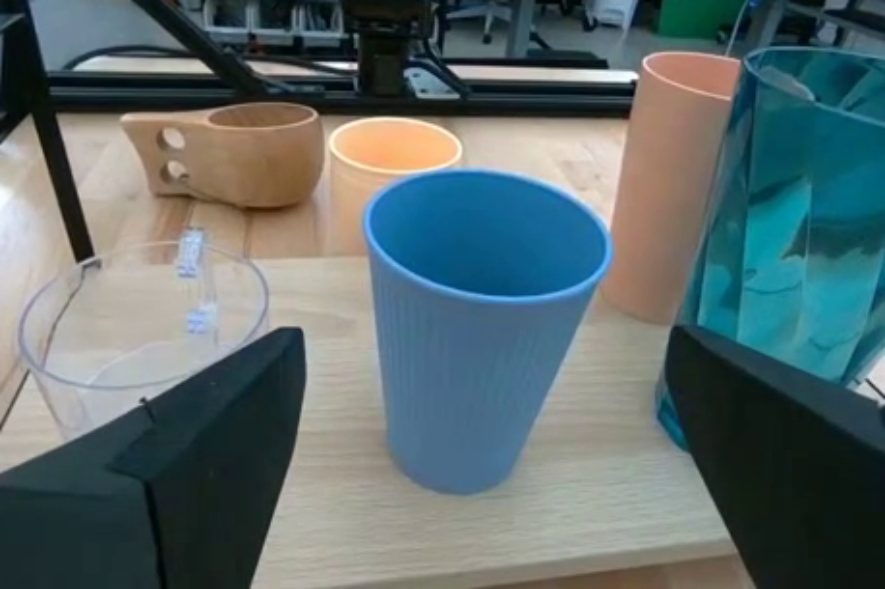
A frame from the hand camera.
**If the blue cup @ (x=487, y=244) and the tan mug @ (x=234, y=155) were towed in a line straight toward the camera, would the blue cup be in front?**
yes

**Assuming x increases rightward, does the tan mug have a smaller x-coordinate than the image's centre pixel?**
yes

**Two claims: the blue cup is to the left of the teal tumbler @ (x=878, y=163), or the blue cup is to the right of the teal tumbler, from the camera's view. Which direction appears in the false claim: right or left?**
right

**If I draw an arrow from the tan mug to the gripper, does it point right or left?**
right

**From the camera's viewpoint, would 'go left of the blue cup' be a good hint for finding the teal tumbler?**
no

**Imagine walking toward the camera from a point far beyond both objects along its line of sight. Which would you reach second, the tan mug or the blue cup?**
the blue cup

